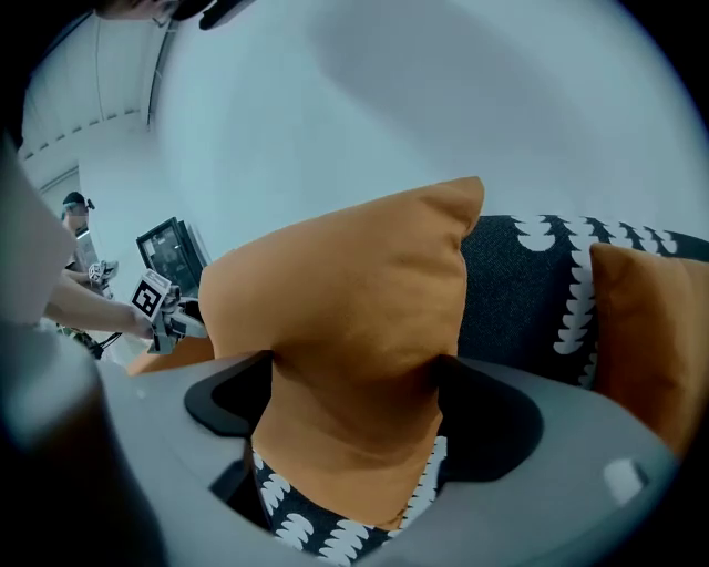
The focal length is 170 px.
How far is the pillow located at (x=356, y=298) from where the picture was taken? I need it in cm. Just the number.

7.7

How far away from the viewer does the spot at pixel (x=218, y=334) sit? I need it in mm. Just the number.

116

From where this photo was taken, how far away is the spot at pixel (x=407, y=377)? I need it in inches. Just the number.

3.5

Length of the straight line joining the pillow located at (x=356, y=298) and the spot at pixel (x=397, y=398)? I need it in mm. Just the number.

71

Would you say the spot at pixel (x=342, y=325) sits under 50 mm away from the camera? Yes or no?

no

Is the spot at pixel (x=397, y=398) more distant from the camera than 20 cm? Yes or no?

no

